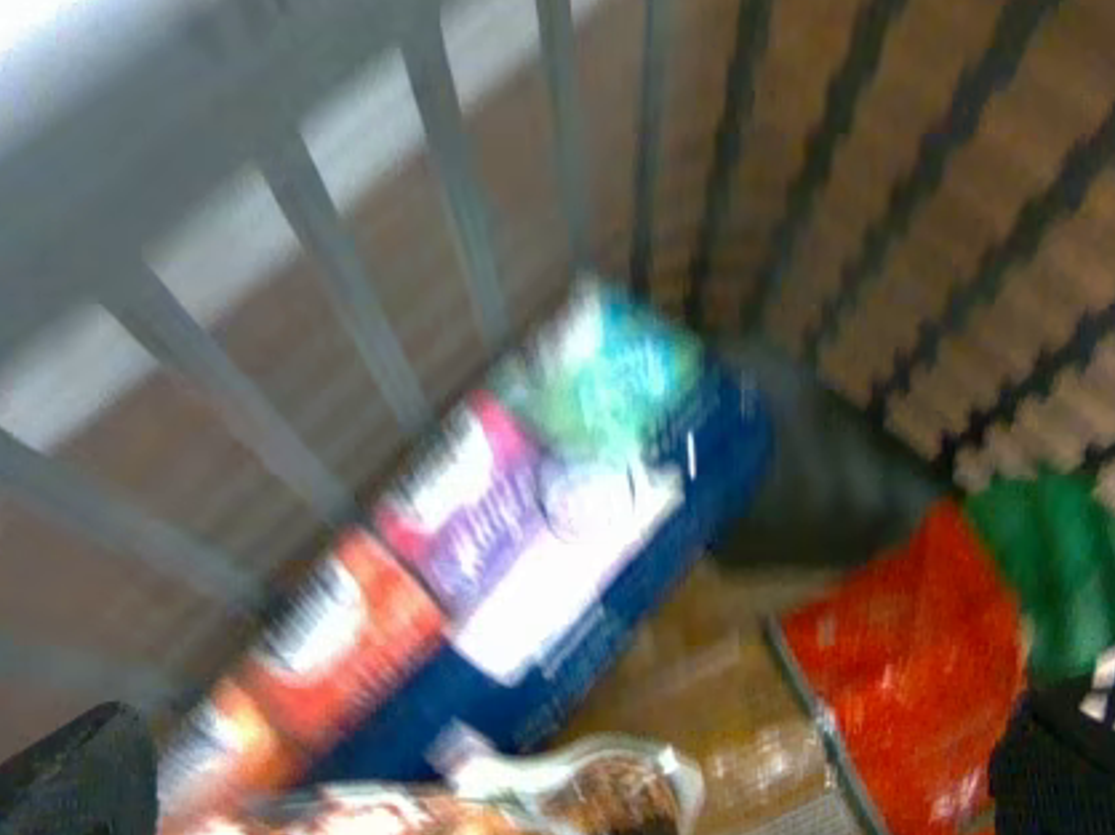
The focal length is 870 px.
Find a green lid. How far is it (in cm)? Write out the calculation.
Pixel: (1076, 558)
Edges: (1038, 475), (1104, 647)
Size in the image = √((1104 − 1038)² + (647 − 475)²) = 184 px
Real size ≈ 5.9 cm
Distance from the camera = focal length × real size / size in the image = 870 × 5.9 / 184 = 27.9 cm
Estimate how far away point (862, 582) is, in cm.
27.7
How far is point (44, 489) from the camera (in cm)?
17.4
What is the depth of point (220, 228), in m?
0.167
